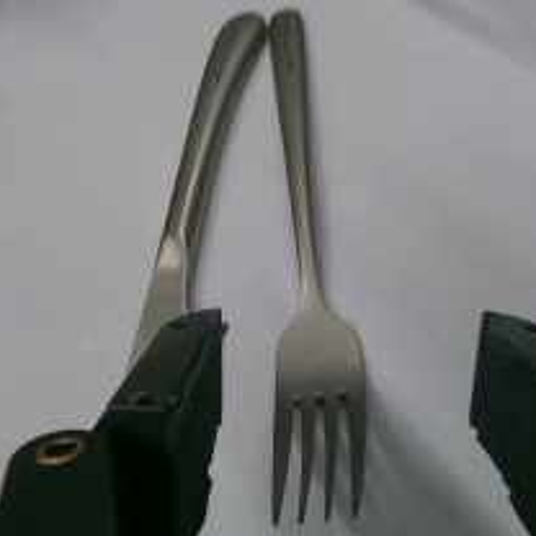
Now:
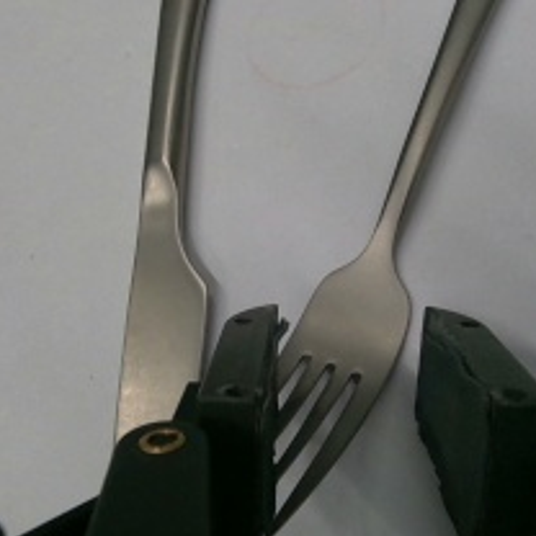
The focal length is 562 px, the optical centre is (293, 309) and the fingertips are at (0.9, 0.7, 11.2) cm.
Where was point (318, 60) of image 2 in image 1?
[319, 166]
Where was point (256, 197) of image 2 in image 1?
[254, 272]
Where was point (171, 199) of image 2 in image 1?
[181, 266]
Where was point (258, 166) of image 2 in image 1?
[260, 246]
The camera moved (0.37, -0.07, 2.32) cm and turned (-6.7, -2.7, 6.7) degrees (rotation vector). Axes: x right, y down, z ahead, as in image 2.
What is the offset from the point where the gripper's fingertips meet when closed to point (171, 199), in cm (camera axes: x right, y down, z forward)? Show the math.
Match in image 1: (181, 266)
Lens distortion: small
Without the rotation = (181, 266) rotated by (6.7, 2.7, -6.7) degrees = (199, 212)
Disparity in x = 199 - 171 = 28 px
Pixels from centre = 199 - 293 = -94 px
Depth = (focal length * move right - pixels from centre * move ahead) / disparity = (562 * 0.37 - (-94) * 2.32) / 28 = (207.94 - (-218.08)) / 28 = 426.02 / 28 = 15.2 cm
Right of the camera = (x - centre x) * depth / focal length = (171 - 293) * 15.2 / 562 = -3.3 cm
Down from the camera = (y - centre y) * depth / focal length = (199 - 309) * 15.2 / 562 = -3.0 cm
Offset = (right, down, depth) - fingertips = (-3.3, -3.0, 15.2) - (0.9, 0.7, 11.2) = (-4.2, -3.7, 4.0) cm
Between the fingers? no
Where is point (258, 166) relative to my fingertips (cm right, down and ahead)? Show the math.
Match in image 1: (260, 246)
Lens distortion: small
Without the rotation = (260, 246) rotated by (6.7, 2.7, -6.7) degrees = (275, 181)
Disparity in x = 275 - 258 = 17 px
Pixels from centre = 275 - 293 = -18 px
Depth = (focal length * move right - pixels from centre * move ahead) / disparity = (562 * 0.37 - (-18) * 2.32) / 17 = (207.94 - (-41.76)) / 17 = 249.7 / 17 = 14.7 cm
Right of the camera = (x - centre x) * depth / focal length = (258 - 293) * 14.7 / 562 = -0.9 cm
Down from the camera = (y - centre y) * depth / focal length = (166 - 309) * 14.7 / 562 = -3.7 cm
Offset = (right, down, depth) - fingertips = (-0.9, -3.7, 14.7) - (0.9, 0.7, 11.2) = (-1.8, -4.4, 3.5) cm
Between the fingers? no
